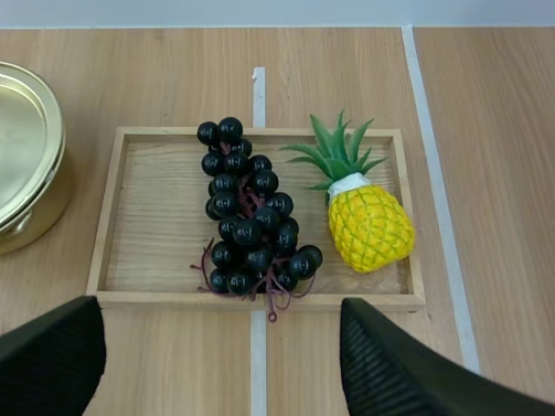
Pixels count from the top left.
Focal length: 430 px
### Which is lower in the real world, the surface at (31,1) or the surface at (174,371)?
the surface at (174,371)

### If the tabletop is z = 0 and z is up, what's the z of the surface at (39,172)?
7.4 centimetres

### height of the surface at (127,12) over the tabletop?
2.0 centimetres

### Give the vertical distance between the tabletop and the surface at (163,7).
2.6 centimetres

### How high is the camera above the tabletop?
35.4 centimetres

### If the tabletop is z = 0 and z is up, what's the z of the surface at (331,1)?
3.2 centimetres

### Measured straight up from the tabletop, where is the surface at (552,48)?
0.0 centimetres

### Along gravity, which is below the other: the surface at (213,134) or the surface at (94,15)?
the surface at (94,15)

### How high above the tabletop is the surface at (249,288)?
4.0 centimetres

